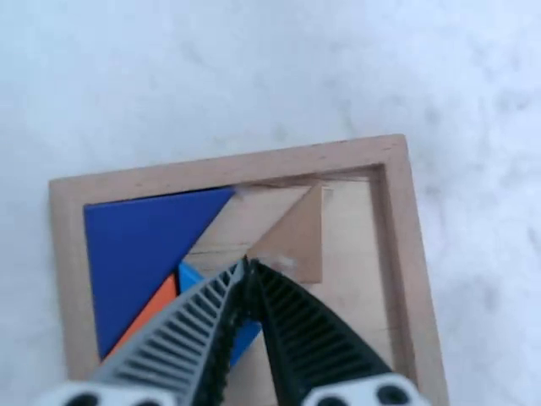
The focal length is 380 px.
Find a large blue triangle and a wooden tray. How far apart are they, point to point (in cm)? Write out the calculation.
Large blue triangle: pixel (143, 246), depth: about 11.1 cm
Wooden tray: pixel (228, 164), depth: about 11.7 cm
Difference across the image: about 3.4 cm
Depth difference = 11.7 - 11.1 = 0.6 cm
Straight-line distance = sqrt(difference across the image^2 + depth difference^2) = sqrt(3.4^2 + 0.6^2) = 3.5 cm
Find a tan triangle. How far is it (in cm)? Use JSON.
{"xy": [296, 241], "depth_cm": 12.2}
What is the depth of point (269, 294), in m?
0.110
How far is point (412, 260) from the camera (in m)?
0.124
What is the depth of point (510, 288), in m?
0.130
